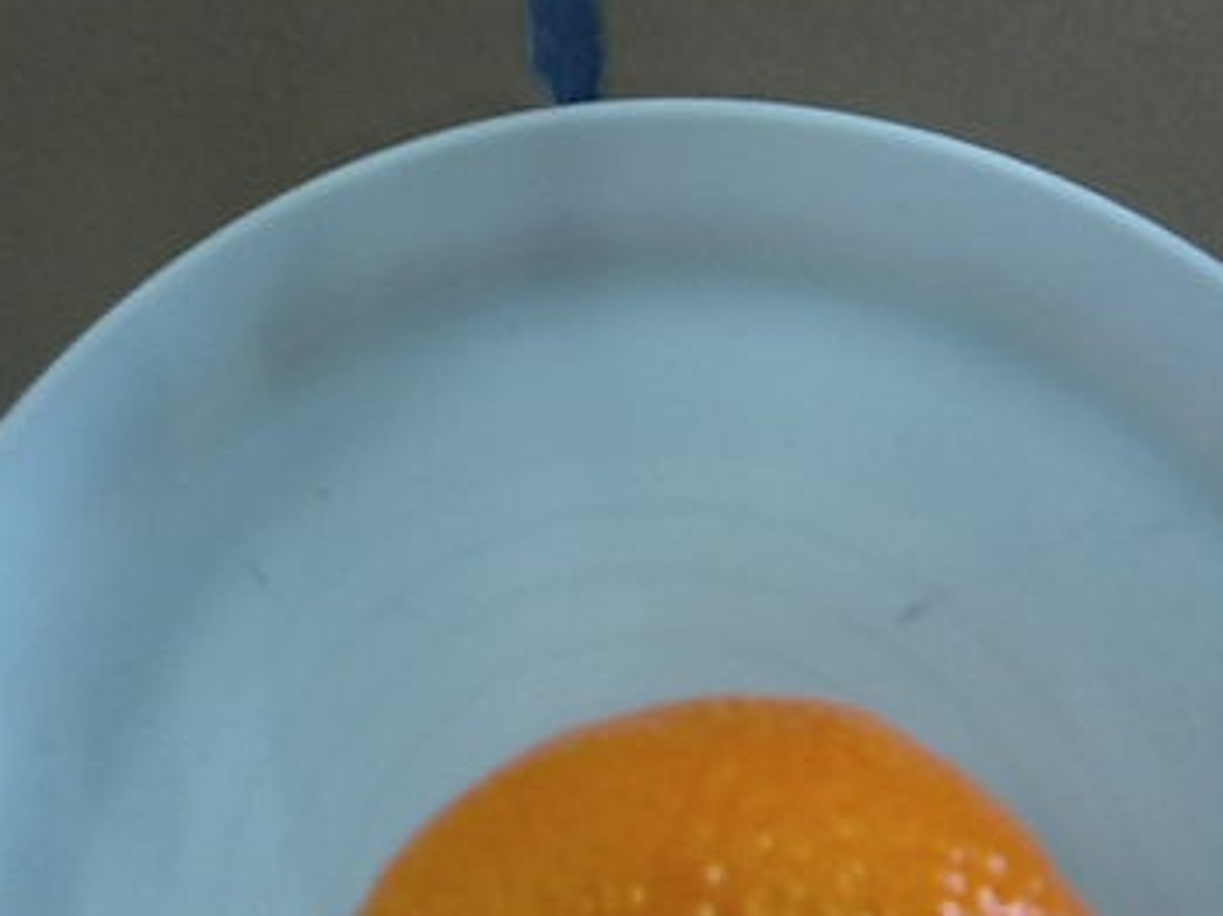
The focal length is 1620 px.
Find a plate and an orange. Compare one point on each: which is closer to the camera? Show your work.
Plate: pixel (560, 421), depth ≈ 18.9 cm
Orange: pixel (721, 879), depth ≈ 13.2 cm
Compare the depths: 13.2 < 18.9
Answer: orange
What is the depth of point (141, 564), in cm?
19.4
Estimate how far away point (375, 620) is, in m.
0.189
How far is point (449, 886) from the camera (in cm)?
14.0
